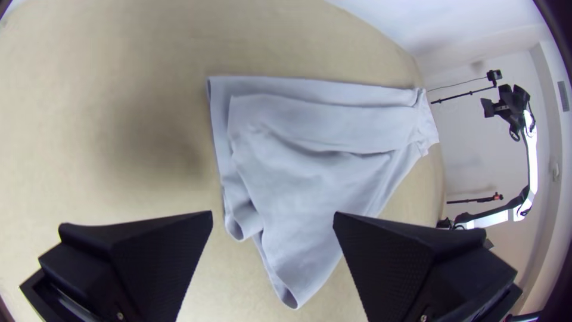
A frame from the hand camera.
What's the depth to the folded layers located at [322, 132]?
20.9 cm
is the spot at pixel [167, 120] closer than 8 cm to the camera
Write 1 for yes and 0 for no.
0
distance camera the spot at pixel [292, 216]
17.7 cm
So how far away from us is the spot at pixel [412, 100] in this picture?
39.4 cm
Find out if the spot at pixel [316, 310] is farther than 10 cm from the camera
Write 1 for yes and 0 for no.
1
